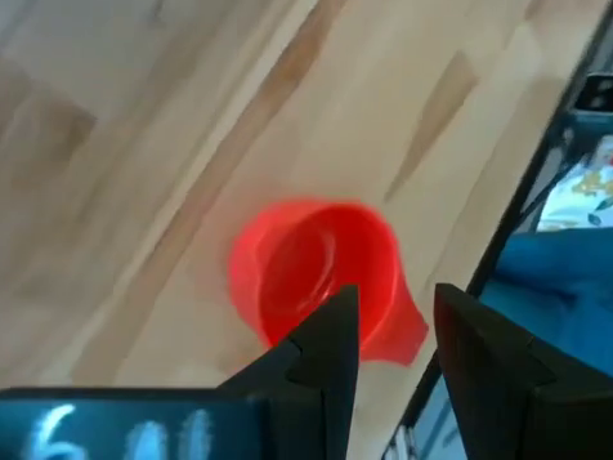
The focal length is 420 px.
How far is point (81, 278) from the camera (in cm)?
17.0
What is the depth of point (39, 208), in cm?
15.6
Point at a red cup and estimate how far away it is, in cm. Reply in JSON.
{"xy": [316, 246], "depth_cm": 21.7}
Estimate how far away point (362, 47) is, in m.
0.232
